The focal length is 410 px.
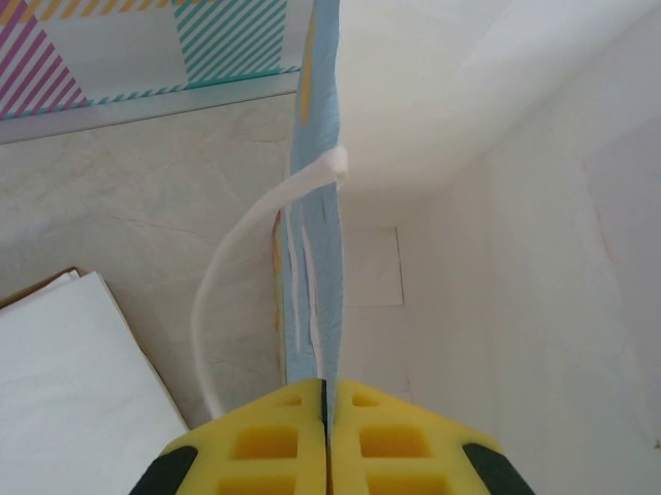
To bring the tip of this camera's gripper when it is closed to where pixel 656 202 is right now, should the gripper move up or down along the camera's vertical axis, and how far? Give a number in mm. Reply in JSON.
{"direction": "up", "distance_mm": 50}

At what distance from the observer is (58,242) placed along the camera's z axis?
12.22 inches

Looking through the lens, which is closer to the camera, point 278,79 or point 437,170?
point 437,170

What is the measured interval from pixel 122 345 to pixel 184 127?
0.646 feet

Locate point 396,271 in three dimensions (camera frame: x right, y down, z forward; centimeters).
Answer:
(6.3, 2.0, 35.6)

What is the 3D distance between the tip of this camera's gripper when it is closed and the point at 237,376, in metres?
0.24

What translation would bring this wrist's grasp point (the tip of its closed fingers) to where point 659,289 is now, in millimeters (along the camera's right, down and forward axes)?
(106, -22, 35)

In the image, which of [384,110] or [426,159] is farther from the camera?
[426,159]

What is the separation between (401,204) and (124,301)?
0.727ft

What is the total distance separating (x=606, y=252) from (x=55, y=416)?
0.29 meters

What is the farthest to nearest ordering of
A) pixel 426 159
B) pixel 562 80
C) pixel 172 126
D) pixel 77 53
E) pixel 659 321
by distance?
pixel 172 126, pixel 77 53, pixel 426 159, pixel 562 80, pixel 659 321

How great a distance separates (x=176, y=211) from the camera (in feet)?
1.09

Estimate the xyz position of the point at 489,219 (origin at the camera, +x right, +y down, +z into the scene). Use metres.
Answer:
(0.089, -0.016, 0.218)

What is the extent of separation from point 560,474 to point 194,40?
0.37 m

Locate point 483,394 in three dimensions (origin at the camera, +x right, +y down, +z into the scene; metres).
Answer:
(0.088, 0.081, 0.224)

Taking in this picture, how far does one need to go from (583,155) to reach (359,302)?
0.713 ft

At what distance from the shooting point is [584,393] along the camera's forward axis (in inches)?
6.18

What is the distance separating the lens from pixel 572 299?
0.533 feet

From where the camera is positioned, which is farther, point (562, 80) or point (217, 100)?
point (217, 100)

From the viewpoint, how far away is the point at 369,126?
18.3 centimetres

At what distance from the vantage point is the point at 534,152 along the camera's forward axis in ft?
0.59

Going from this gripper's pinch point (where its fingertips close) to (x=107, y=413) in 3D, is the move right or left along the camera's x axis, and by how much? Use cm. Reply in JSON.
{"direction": "left", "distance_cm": 12.8}

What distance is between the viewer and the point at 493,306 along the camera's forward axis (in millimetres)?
216

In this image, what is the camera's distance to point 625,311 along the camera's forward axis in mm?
140

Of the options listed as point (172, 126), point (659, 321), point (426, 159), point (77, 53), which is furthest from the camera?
point (172, 126)

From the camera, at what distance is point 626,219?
0.14 metres

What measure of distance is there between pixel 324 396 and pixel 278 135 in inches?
12.65
